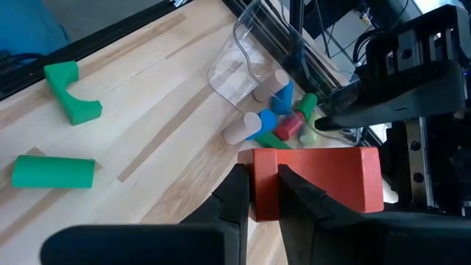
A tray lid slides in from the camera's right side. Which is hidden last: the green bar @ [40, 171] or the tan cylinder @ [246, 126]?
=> The green bar
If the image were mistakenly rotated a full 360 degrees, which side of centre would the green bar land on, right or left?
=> Left
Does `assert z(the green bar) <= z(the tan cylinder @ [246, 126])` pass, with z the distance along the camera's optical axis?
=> Yes
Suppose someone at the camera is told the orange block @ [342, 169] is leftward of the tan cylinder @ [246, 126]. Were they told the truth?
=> No
